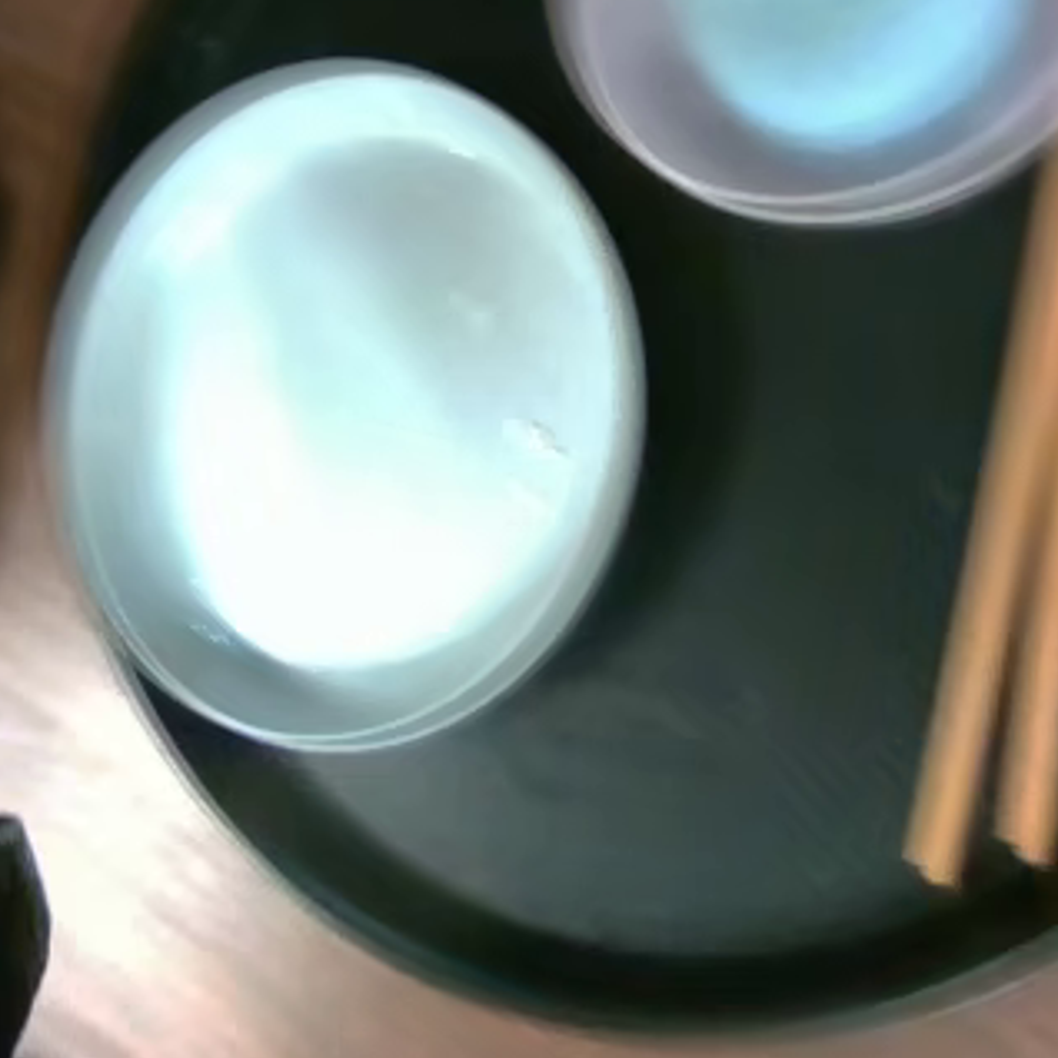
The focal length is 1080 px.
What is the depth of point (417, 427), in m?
0.313
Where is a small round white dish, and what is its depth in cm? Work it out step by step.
Location: (344, 387)
Opposite edges: (344, 61), (344, 750)
Apparent size = 750 - 61 = 689 px
Real size ~ 19.6 cm
Depth = focal length * real size / apparent size = 1080 * 19.6 / 689 = 30.7 cm
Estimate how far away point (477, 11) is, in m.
0.313
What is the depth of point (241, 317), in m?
0.341
